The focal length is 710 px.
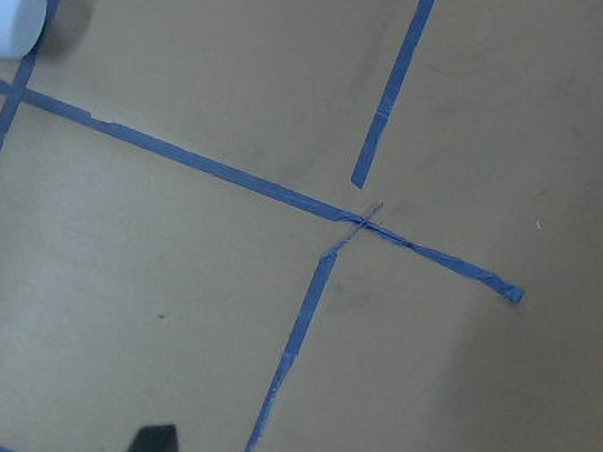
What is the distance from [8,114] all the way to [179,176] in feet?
0.413

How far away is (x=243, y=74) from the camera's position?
49.1 cm

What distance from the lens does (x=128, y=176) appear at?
497mm

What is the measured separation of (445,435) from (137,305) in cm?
22.8

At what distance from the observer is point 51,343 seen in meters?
0.502

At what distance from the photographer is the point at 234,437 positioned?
49.8cm

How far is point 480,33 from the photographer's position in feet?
1.586

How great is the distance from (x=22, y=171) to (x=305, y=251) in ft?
0.664

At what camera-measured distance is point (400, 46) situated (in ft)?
1.595

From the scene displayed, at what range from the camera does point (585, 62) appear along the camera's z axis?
0.481m

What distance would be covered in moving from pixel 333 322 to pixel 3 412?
0.763 ft

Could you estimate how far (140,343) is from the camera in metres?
0.500

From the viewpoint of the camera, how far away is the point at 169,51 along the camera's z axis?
1.619ft

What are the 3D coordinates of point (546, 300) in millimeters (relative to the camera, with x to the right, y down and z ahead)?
(168, 51, 487)

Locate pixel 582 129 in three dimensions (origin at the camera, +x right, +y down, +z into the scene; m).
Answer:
(0.194, -0.066, 0.483)

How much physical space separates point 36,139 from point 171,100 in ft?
0.318

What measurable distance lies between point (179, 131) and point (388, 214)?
0.155 metres

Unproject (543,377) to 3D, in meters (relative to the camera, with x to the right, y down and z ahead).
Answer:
(0.166, 0.104, 0.488)
